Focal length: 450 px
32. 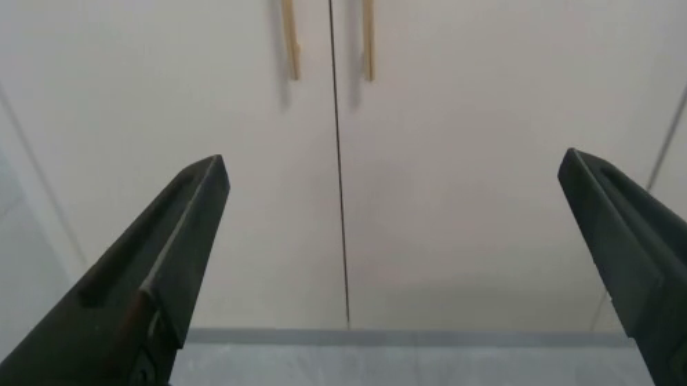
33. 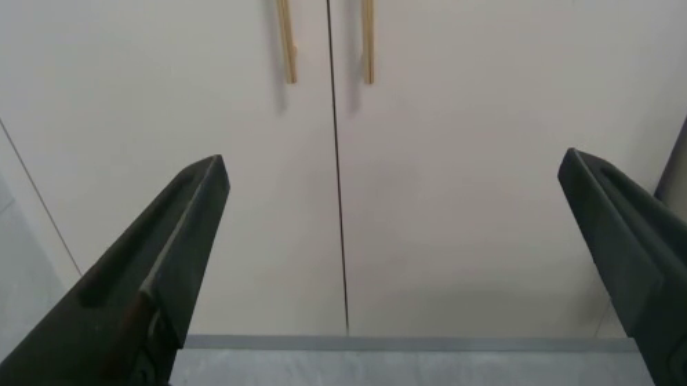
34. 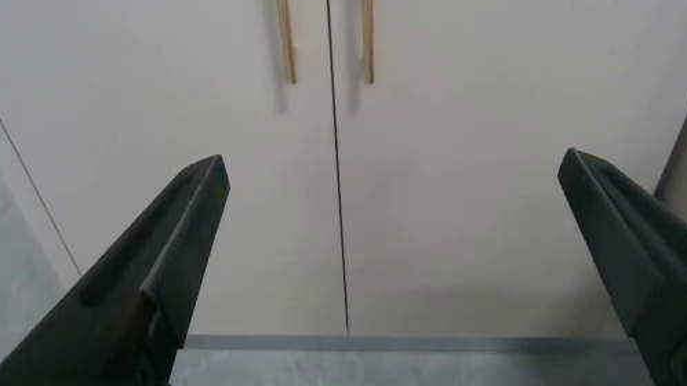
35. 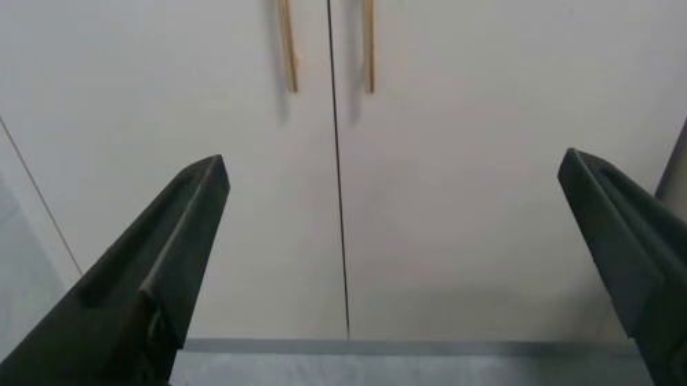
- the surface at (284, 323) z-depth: 72 centimeters
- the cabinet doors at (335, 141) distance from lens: 53 centimeters
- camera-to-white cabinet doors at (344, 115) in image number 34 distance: 51 centimeters
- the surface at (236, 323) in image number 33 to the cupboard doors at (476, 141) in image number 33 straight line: 47 centimeters
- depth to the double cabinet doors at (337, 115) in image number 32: 53 centimeters
